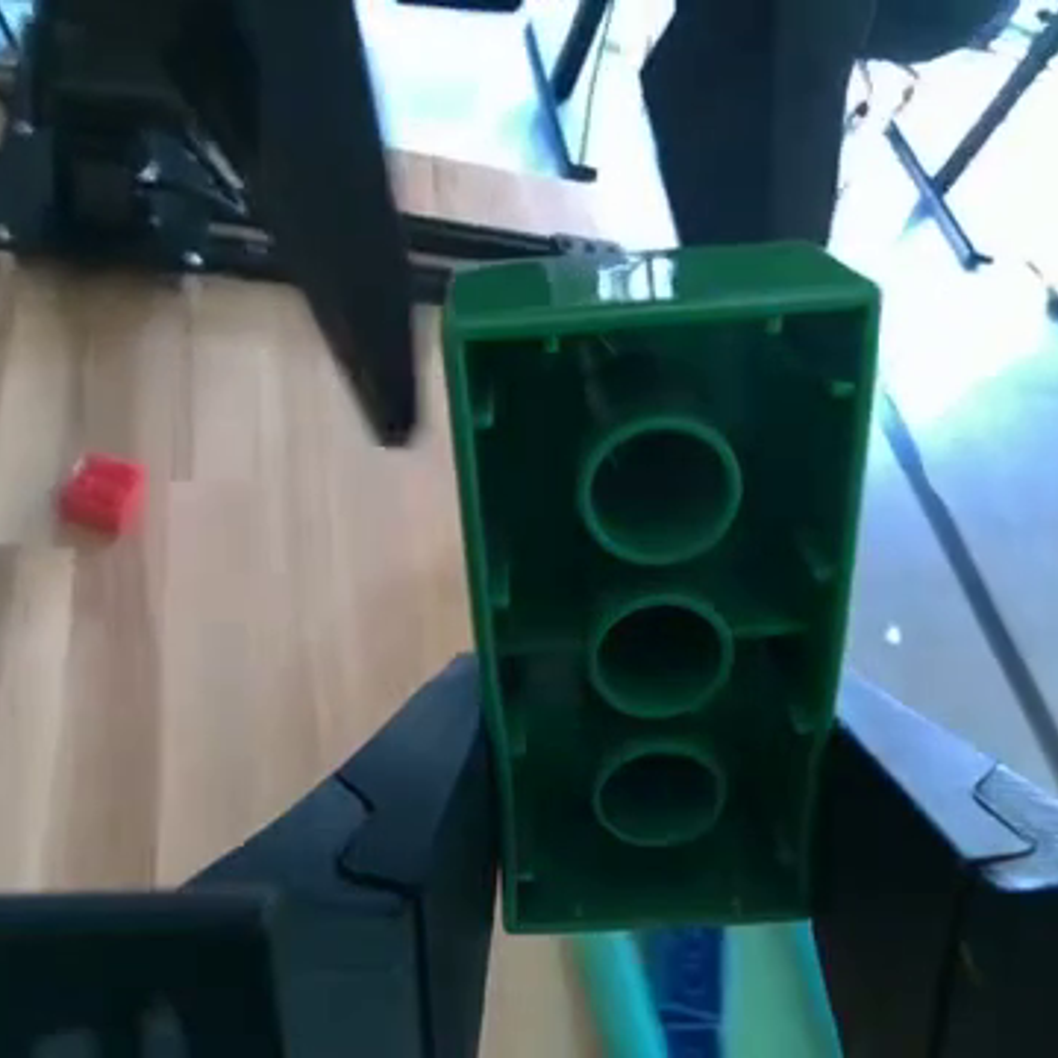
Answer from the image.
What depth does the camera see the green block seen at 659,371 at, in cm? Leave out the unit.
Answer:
8
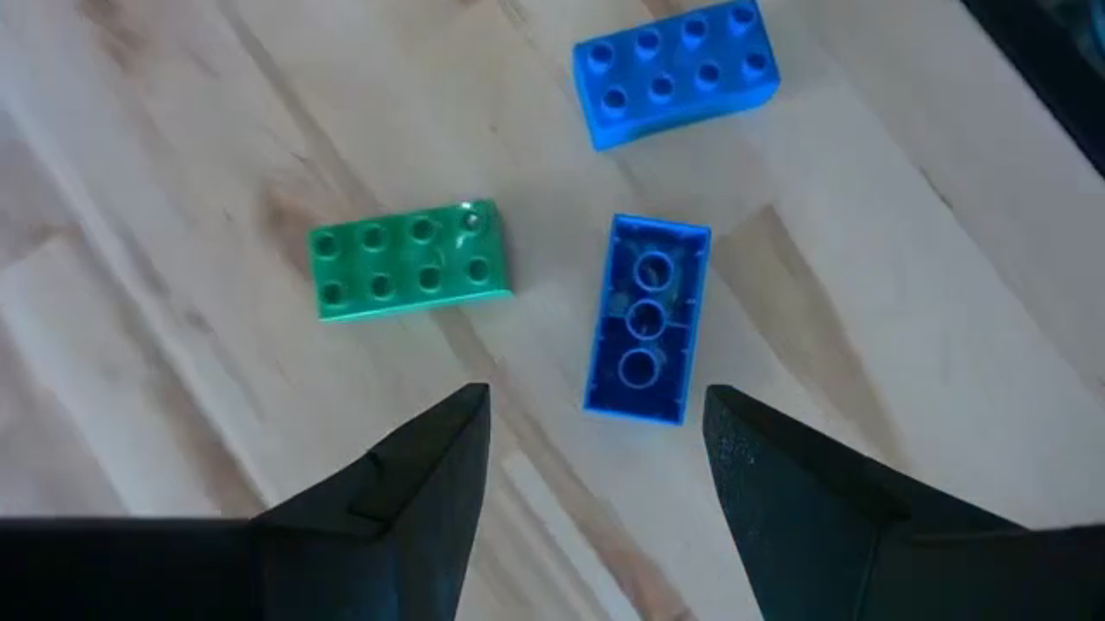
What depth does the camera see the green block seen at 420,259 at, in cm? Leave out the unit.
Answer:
18
